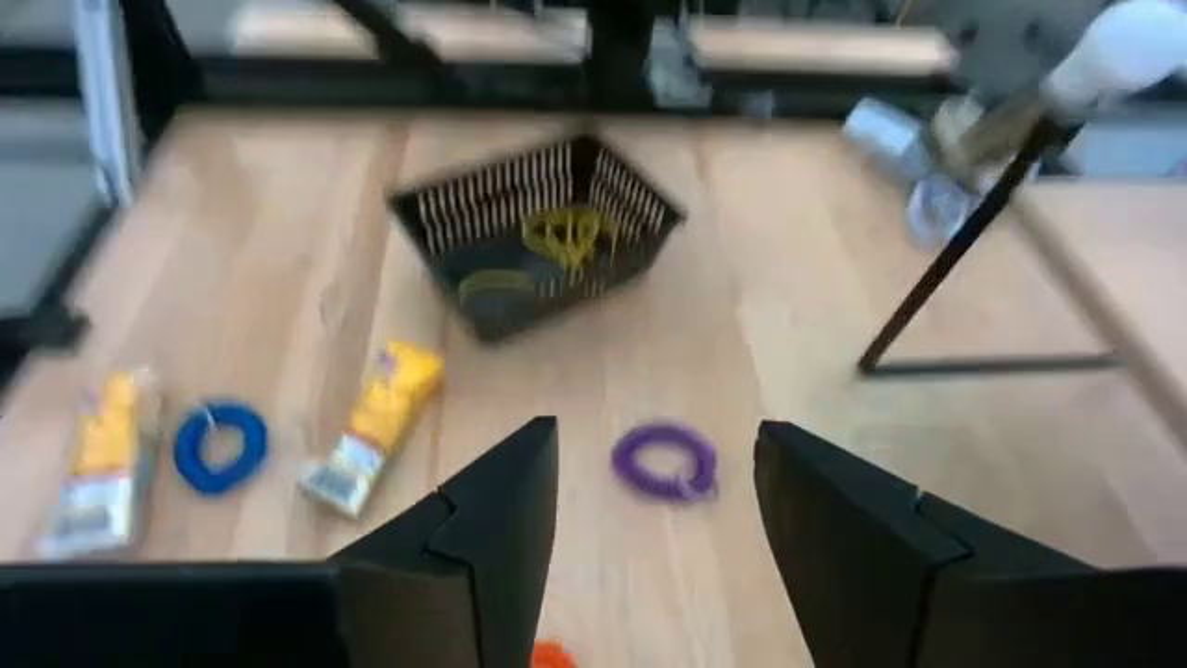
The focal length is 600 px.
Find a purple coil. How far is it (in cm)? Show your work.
Pixel: (657, 435)
Edge pixels: (612, 462), (716, 462)
Size in pixels = 716 - 612 = 104 px
True size ~ 5.5 cm
Distance = focal length * true size / size in pixels = 600 * 5.5 / 104 = 31.7 cm
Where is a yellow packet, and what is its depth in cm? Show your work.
Pixel: (401, 381)
Edge pixels: (326, 502), (420, 349)
Size in pixels = sqrt((420 - 326)**2 + (502 - 349)**2) = 180 px
True size ~ 9.0 cm
Distance = focal length * true size / size in pixels = 600 * 9.0 / 180 = 30.0 cm
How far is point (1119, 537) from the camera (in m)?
0.313
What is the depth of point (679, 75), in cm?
51.8
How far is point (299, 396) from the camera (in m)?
0.329
